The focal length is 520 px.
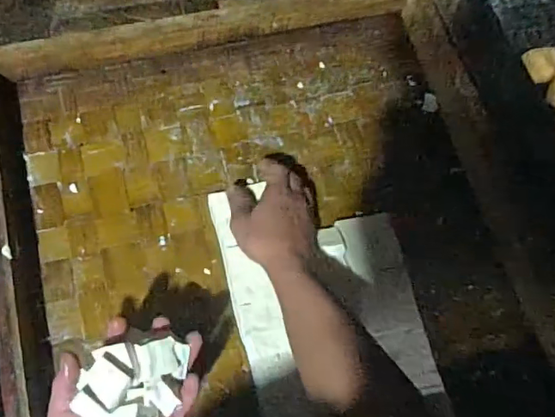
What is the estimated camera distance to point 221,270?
59.9 centimetres

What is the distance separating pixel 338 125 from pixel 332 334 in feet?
1.045

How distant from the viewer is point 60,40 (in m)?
0.621

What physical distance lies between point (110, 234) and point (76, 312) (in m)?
0.100

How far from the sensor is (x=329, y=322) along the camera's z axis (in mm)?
478

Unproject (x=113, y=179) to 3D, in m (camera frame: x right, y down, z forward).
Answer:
(-0.206, -0.035, 0.621)

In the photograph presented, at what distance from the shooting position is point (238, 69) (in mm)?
712

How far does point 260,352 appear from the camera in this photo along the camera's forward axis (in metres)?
0.562

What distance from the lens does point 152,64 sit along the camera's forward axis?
0.693 metres

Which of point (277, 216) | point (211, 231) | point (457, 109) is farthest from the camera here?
point (457, 109)

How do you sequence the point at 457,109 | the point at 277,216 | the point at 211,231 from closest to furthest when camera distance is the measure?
the point at 277,216 < the point at 211,231 < the point at 457,109

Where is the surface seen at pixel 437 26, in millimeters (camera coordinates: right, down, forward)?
(201, -234, 725)

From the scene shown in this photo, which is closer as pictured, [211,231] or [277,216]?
[277,216]

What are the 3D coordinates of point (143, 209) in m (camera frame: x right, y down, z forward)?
(-0.167, 0.002, 0.612)

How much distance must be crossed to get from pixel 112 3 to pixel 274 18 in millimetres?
466

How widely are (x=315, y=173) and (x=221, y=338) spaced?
243 mm

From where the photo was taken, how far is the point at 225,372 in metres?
0.562

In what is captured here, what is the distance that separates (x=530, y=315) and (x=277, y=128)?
36.9cm

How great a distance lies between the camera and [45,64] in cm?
62.5

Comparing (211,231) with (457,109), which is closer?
(211,231)

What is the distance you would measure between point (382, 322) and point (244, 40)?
0.409m

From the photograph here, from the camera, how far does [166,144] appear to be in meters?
0.645
